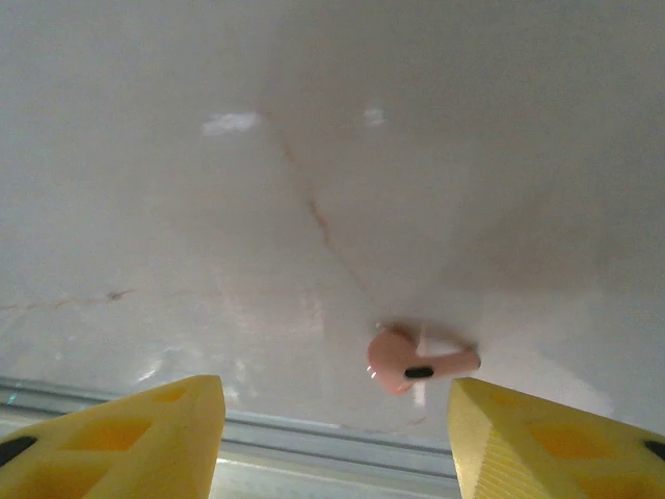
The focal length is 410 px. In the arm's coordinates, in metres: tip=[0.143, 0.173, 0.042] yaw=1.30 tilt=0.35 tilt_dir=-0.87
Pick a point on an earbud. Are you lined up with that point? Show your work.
Earbud: at (396, 364)
Where the gripper would land: (357, 295)
Gap right in the image: about 0.013 m
Gap up in the image: about -0.015 m
Image right, in the arm's axes = (cos(yaw), sin(yaw)) = (cos(1.30), sin(1.30)) = (0.267, 0.964)
Image up, in the arm's axes = (-sin(yaw), cos(yaw)) = (-0.964, 0.267)
Move = gap right * image right + gap up * image up = 0.013 * (0.267, 0.964) + (-0.015) * (-0.964, 0.267) = (0.018, 0.009) m
New position = tip + move = (0.143, 0.173) + (0.018, 0.009) = (0.161, 0.182) m
Length of the move = sqrt(0.018^2 + 0.009^2) = 0.02012 m
Lined up (within 0.02 m)? 0.02012 >= 0.02, so no
